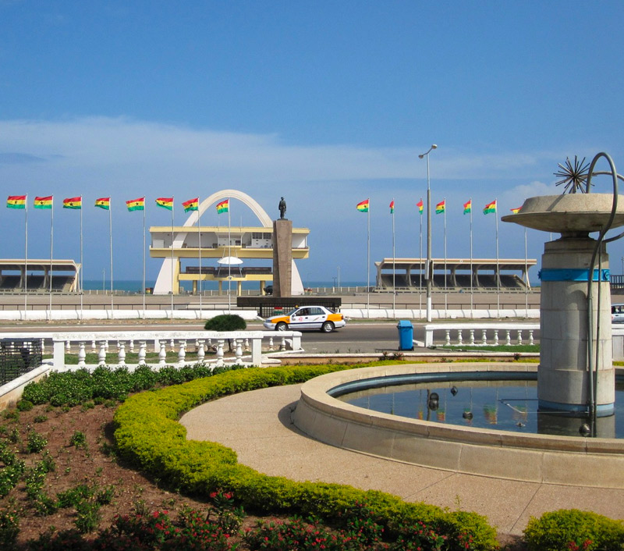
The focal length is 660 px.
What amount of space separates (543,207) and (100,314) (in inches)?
1375

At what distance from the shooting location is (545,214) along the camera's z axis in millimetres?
10312

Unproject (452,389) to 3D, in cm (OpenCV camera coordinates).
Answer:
(277, 225, 1303)

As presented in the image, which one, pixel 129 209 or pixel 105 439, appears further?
pixel 129 209

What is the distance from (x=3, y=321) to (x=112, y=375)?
26394 mm

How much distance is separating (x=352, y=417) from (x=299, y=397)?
432cm

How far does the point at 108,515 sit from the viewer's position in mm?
6977

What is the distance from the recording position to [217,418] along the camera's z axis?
462 inches

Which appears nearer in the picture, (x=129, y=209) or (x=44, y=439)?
(x=44, y=439)

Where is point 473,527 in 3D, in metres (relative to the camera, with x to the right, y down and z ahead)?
(1.44, 2.25, 5.89)

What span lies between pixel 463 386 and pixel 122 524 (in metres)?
9.27

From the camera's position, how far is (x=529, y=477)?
7969mm

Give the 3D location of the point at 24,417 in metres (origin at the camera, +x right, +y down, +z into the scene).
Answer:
(-5.16, 2.54, 11.88)

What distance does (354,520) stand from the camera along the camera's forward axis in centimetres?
637

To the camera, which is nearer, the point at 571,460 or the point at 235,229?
the point at 571,460

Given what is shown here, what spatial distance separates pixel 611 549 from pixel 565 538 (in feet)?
1.27

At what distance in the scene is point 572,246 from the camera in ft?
34.6

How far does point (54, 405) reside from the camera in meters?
12.7

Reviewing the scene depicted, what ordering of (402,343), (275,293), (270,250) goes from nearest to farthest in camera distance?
(402,343) < (275,293) < (270,250)

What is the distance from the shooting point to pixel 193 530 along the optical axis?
6043 millimetres

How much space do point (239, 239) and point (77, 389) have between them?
64.2 metres

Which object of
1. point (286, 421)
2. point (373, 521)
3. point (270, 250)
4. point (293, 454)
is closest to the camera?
point (373, 521)

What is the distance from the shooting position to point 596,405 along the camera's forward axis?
10.2 m
